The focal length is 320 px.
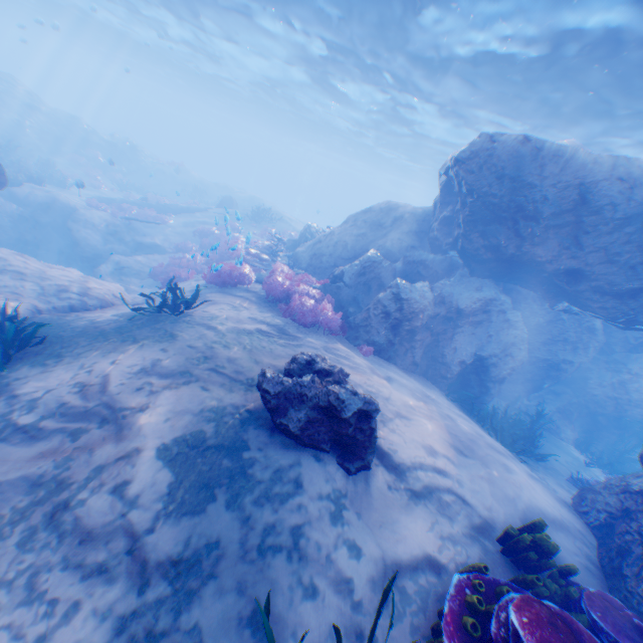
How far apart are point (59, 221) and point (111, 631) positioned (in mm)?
21541

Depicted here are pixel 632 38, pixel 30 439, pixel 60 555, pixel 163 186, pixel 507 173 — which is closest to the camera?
pixel 60 555

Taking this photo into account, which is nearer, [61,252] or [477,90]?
[477,90]

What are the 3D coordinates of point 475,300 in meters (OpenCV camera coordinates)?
(4.96, -0.66, 10.34)

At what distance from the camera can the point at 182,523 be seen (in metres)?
3.70

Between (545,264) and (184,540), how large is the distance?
33.9 ft

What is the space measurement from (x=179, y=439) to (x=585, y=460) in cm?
1494

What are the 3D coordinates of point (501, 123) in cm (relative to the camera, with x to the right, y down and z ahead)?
(1050, -1155, 1872)

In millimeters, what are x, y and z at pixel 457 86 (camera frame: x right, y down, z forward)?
(6993, -12051, 16516)

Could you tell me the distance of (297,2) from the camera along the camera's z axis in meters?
14.5

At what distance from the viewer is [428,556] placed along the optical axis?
14.2ft

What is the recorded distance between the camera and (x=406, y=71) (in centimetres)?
1698

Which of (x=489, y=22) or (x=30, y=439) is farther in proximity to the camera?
(x=489, y=22)

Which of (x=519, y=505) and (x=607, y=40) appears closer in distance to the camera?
(x=519, y=505)

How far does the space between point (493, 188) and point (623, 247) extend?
3.44 metres

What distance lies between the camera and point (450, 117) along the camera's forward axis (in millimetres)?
20688

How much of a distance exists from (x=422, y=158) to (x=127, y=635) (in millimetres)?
39588

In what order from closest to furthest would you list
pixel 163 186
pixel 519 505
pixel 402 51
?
pixel 519 505, pixel 402 51, pixel 163 186

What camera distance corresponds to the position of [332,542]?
13.1 feet

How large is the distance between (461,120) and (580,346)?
16114 mm

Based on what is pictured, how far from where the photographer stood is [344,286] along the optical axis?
11.0m

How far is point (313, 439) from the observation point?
471 centimetres

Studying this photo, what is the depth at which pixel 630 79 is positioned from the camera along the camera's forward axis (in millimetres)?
11383
